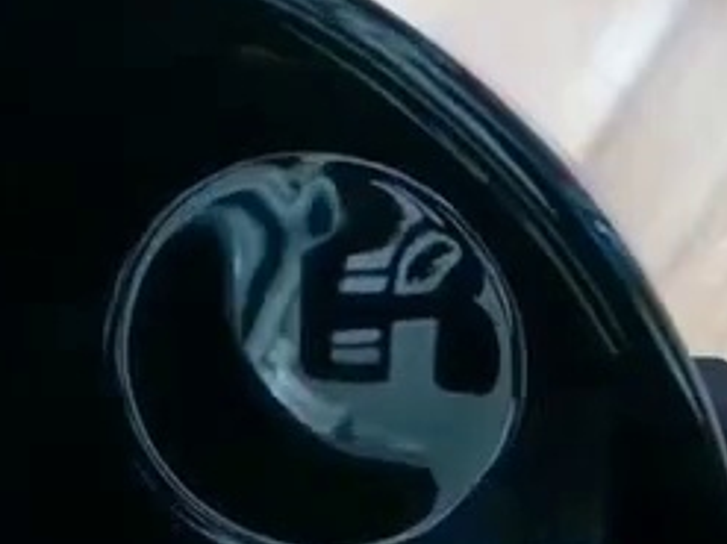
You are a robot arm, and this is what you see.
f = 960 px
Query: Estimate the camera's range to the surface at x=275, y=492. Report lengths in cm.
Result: 15.9cm, roughly.
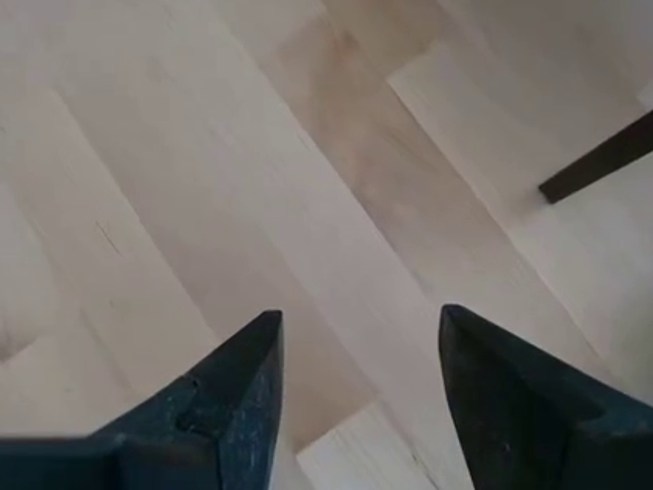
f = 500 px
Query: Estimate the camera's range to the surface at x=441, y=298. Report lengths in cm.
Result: 23.8cm, roughly.
